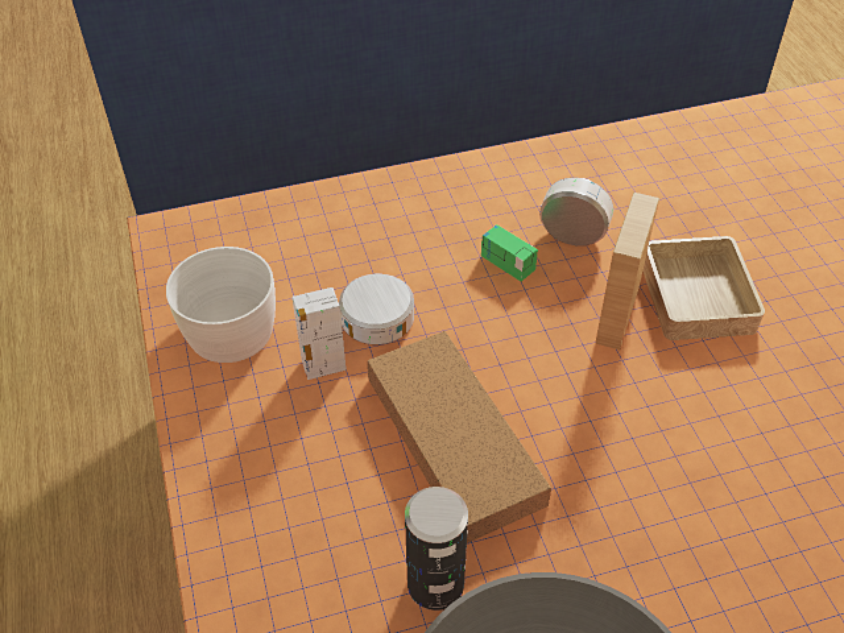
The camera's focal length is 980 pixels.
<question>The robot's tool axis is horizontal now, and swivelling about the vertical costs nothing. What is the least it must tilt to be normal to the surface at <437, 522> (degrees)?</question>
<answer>approx. 90 degrees</answer>
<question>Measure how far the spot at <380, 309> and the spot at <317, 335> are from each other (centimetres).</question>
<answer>approx. 9.9 centimeters</answer>
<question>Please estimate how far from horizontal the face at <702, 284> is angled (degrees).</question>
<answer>approx. 0 degrees</answer>
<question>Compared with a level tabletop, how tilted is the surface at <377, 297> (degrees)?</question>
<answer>approx. 0 degrees</answer>
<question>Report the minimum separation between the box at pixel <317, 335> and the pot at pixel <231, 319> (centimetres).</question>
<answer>approx. 3.9 centimeters</answer>
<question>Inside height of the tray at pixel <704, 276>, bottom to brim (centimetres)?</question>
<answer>approx. 2.8 centimeters</answer>
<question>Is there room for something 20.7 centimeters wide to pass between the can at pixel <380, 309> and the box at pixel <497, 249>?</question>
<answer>no</answer>
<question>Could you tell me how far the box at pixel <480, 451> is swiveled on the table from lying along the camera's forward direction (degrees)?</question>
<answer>approx. 26 degrees</answer>
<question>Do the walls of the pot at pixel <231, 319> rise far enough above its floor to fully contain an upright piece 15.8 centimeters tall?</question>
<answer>no</answer>
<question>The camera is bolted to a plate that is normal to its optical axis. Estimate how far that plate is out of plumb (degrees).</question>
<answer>approx. 49 degrees</answer>
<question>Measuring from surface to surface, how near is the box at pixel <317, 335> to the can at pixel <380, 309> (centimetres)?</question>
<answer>approx. 2.1 centimeters</answer>
